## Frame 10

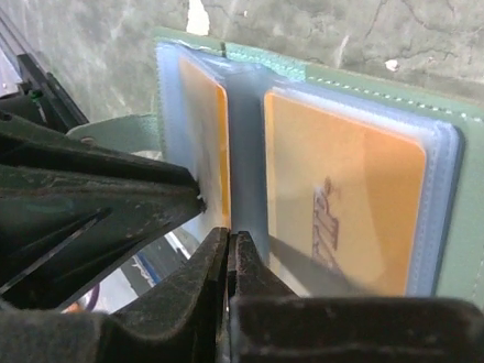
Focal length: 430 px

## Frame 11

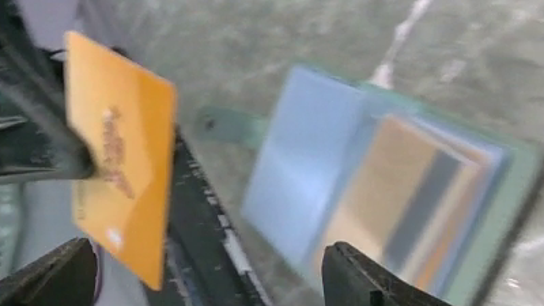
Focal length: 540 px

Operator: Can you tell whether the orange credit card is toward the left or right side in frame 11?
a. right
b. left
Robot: b.
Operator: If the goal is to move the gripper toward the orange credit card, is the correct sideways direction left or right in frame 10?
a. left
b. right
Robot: b.
